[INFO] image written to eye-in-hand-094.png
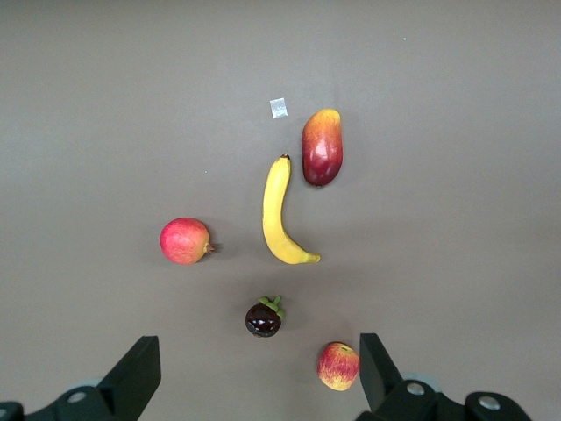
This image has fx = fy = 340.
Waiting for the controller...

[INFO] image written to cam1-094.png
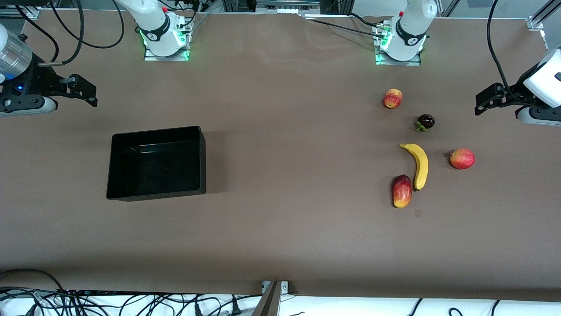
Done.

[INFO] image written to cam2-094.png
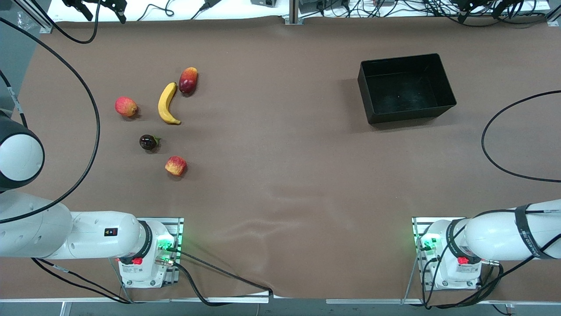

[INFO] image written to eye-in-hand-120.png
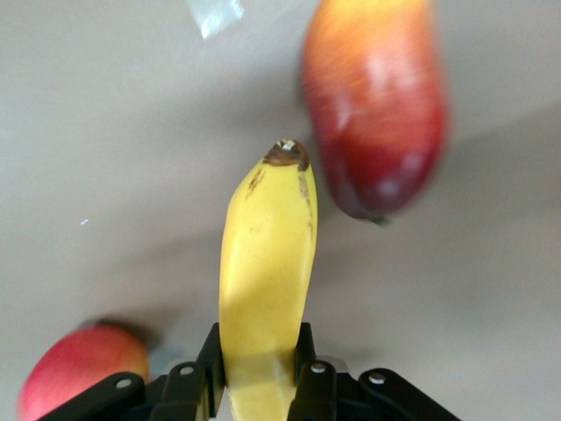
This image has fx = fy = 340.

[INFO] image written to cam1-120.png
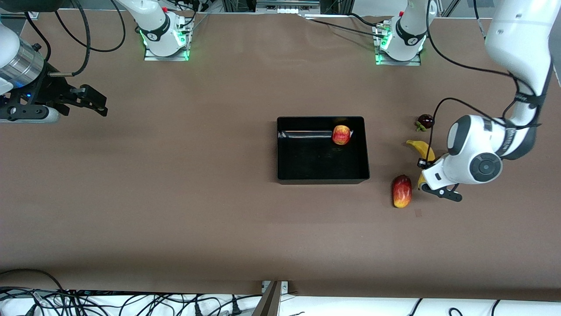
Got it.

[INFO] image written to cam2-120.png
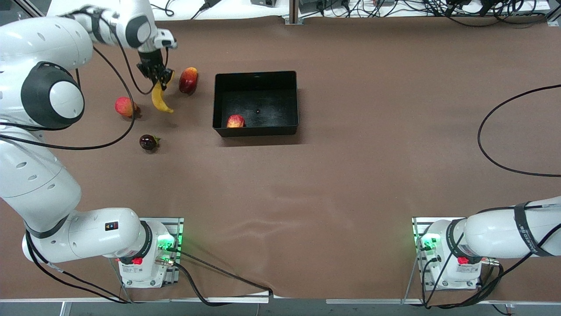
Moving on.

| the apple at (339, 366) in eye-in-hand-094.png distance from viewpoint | 567 millimetres |
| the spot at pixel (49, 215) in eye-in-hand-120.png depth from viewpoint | 218 millimetres |
